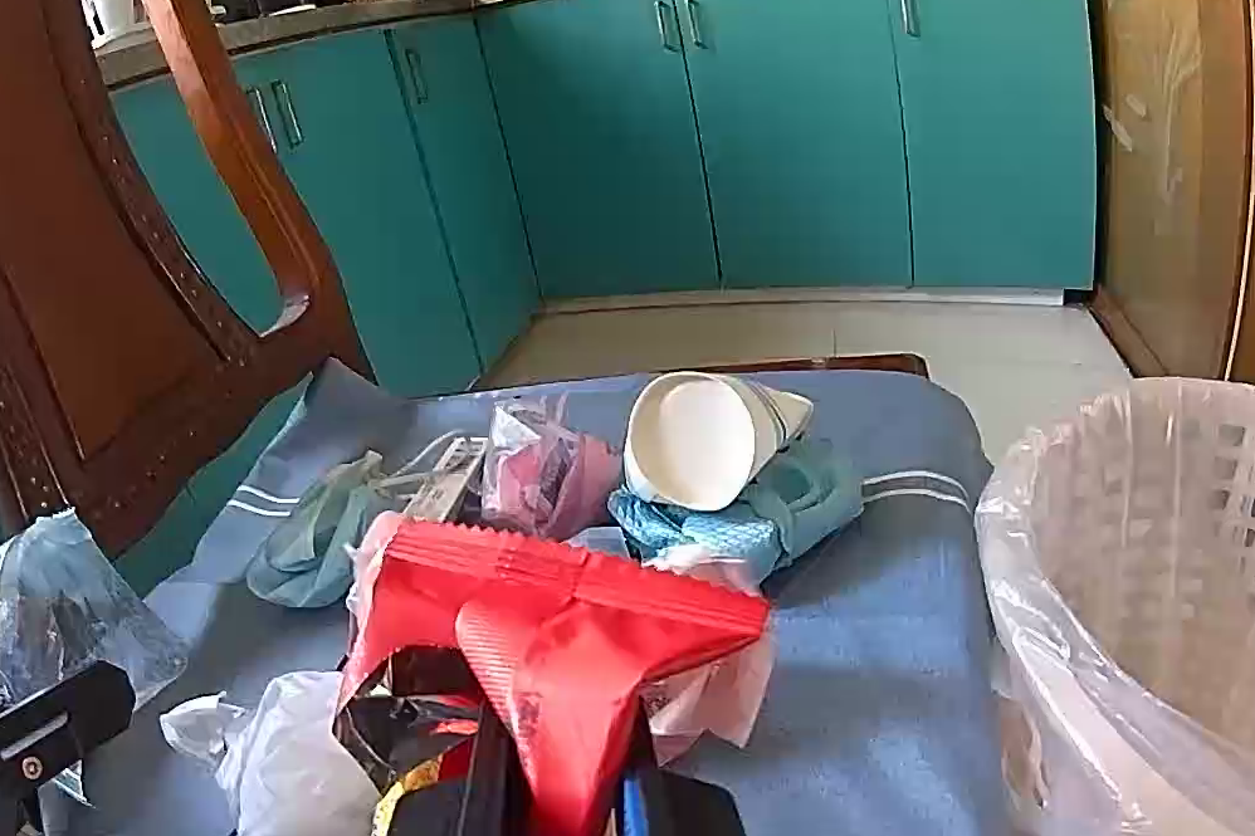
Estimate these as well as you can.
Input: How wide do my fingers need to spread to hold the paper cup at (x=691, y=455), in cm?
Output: Probably around 5.8 centimeters.
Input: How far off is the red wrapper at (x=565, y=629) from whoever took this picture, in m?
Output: Estimated at 0.115 meters.
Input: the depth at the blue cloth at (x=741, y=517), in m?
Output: 0.296 meters or so.
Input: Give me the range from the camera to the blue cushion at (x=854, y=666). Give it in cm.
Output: It's about 26.8 centimeters away.
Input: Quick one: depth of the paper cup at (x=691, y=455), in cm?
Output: Looks like 29.2 centimeters.
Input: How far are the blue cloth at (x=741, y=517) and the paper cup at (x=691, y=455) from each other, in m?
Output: Just about 0.031 meters.
